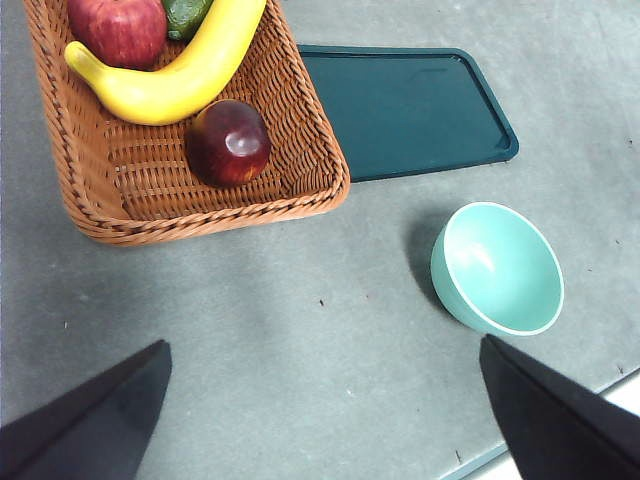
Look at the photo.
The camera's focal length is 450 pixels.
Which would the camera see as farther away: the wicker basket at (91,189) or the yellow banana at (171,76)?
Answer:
the yellow banana
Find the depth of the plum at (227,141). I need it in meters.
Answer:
0.323 meters
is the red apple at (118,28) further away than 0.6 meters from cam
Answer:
no
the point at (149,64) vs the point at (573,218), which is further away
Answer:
the point at (573,218)
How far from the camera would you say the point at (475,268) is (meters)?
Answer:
0.448 meters
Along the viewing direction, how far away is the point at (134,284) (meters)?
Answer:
0.323 meters
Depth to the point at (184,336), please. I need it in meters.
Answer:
0.321 meters
